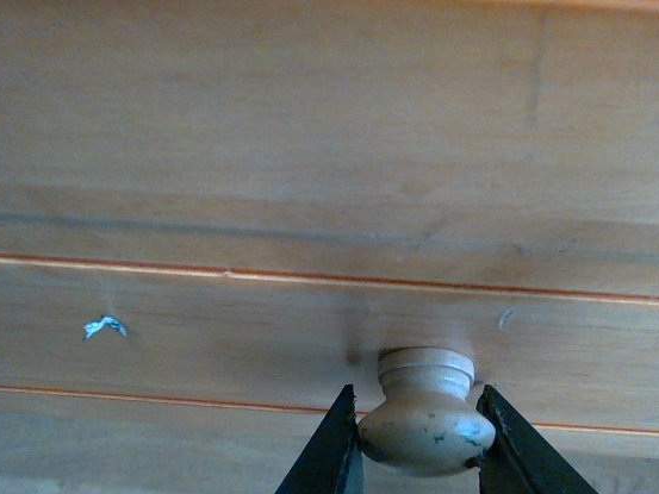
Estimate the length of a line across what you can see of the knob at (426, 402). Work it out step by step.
Real size ≈ 2.2 cm
Edge pixels: (426, 346), (426, 476)
Size in the image = 476 − 346 = 130 px
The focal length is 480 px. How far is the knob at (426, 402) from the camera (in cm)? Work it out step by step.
Depth = focal length × real size / size in the image = 480 × 2.2 / 130 = 8.1 cm
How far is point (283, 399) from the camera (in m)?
0.116
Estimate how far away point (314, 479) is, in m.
0.070
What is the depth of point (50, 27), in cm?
4.1
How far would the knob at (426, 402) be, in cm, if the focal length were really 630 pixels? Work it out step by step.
Depth = focal length × real size / size in the image = 630 × 2.2 / 130 = 10.7 cm
